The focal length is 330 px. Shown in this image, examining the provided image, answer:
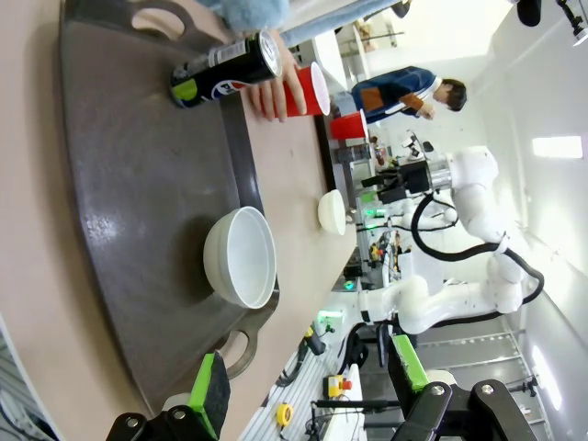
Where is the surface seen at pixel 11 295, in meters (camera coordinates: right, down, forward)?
(-0.177, 0.044, 0.152)

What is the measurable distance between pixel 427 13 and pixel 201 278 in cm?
430.4

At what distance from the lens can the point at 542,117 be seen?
2.480 m

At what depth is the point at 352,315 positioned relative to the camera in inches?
44.75

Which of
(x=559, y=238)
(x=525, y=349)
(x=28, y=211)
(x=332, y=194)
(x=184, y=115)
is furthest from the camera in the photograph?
(x=525, y=349)

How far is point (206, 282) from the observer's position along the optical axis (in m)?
0.359

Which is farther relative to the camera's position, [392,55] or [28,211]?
[392,55]

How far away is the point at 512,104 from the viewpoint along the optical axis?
3.118m

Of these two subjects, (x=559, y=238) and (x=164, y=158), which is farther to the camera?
(x=559, y=238)

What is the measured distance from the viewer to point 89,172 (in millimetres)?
224

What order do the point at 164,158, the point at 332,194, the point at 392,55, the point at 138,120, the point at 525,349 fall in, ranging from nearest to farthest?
1. the point at 138,120
2. the point at 164,158
3. the point at 332,194
4. the point at 525,349
5. the point at 392,55

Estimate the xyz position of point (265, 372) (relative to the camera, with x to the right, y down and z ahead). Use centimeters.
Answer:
(-4.2, 22.0, 46.5)

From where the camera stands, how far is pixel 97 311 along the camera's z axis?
0.219 metres

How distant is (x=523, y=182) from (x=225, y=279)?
4.035 meters

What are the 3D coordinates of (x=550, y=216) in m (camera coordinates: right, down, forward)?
(2.559, -0.092, 2.626)

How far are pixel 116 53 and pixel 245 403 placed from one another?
437 millimetres

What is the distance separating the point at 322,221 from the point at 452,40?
4.050m

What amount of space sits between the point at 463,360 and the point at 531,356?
2.860 feet

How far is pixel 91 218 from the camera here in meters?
0.223

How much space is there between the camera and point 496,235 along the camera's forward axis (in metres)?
0.709

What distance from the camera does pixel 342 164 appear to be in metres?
1.129

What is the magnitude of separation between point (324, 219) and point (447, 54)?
4056 millimetres
